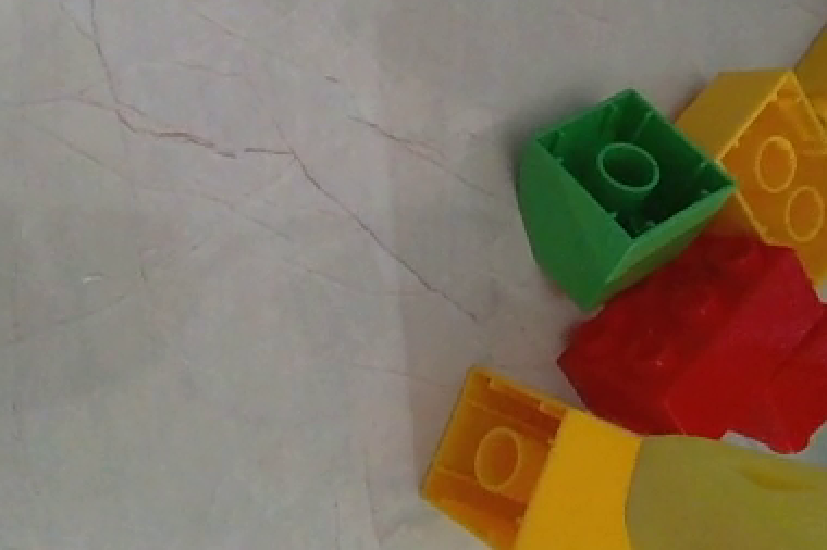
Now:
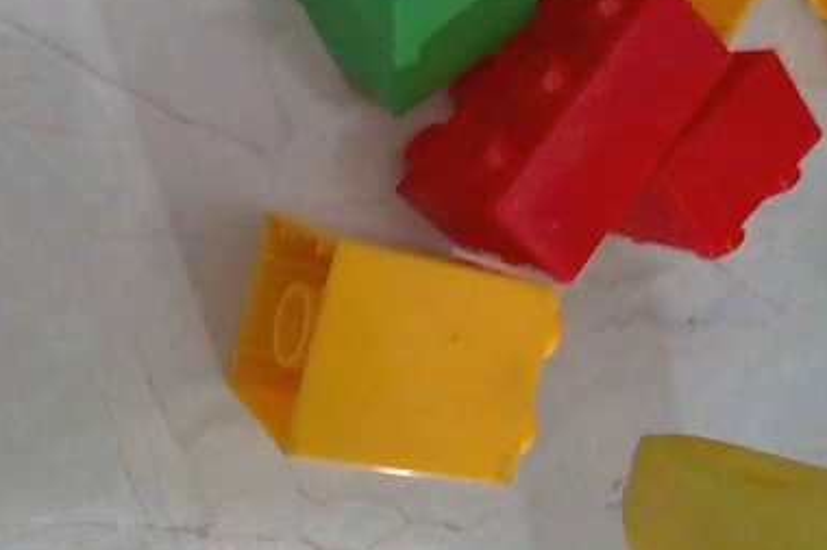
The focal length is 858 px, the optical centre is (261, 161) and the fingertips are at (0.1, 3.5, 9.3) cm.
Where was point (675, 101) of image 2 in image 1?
[786, 338]
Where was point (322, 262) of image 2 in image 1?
[542, 419]
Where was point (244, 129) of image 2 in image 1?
[467, 300]
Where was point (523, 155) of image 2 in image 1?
[683, 363]
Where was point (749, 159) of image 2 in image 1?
[824, 387]
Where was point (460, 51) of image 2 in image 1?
[639, 275]
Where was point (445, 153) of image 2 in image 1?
[616, 347]
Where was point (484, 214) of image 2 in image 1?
[649, 401]
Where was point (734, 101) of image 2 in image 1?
[821, 344]
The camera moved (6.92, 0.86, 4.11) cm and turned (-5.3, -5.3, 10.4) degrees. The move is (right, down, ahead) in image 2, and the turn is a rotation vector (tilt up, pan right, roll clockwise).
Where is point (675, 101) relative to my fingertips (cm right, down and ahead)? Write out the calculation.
Same point in image 1: (786, 338)
Lens distortion: small
Corrected for the turn = (786, 338) rotated by (5.3, 5.3, -10.4) degrees = (914, 156)
Shift in x = 914 − 675 = 239 px
Pixels from centre = 914 − 261 = 653 px
Depth = (focal length × move right − pixels from centre × move ahead) / shift = (858 × 6.92 − 653 × 4.11) / 239 = (5937.36 − 2683.83) / 239 = 3253.53 / 239 = 13.6 cm
Right of the camera = (x − centre x) × depth / focal length = (675 − 261) × 13.6 / 858 = 6.6 cm
Down from the camera = (y − centre y) × depth / focal length = (101 − 161) × 13.6 / 858 = -1.0 cm
Offset = (right, down, depth) − fingertips = (6.6, -1.0, 13.6) − (0.1, 3.5, 9.3) = (6.5, -4.5, 4.3) cm
Between the fingers? no
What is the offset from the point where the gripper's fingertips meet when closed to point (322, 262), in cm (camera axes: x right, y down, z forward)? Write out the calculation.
Same point in image 1: (542, 419)
Lens distortion: small
Corrected for the turn = (542, 419) rotated by (5.3, 5.3, -10.4) degrees = (662, 280)
Shift in x = 662 − 322 = 340 px
Pixels from centre = 662 − 261 = 401 px
Depth = (focal length × move right − pixels from centre × move ahead) / shift = (858 × 6.92 − 401 × 4.11) / 340 = (5937.36 − 1648.11) / 340 = 4289.25 / 340 = 12.6 cm
Right of the camera = (x − centre x) × depth / focal length = (322 − 261) × 12.6 / 858 = 0.9 cm
Down from the camera = (y − centre y) × depth / focal length = (262 − 161) × 12.6 / 858 = 1.5 cm
Offset = (right, down, depth) − fingertips = (0.9, 1.5, 12.6) − (0.1, 3.5, 9.3) = (0.8, -2.0, 3.3) cm
Between the fingers? no
